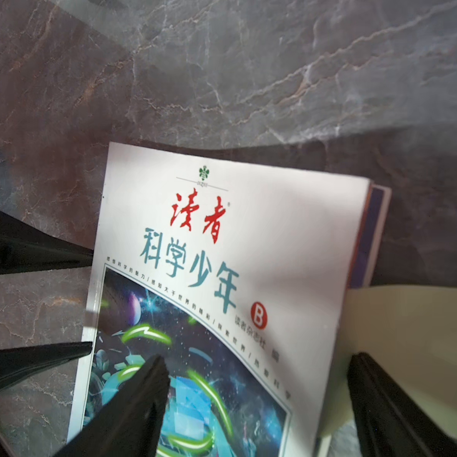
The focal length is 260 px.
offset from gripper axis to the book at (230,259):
Left by 1.4 cm, up by 1.2 cm.
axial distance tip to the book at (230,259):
5.0 cm.
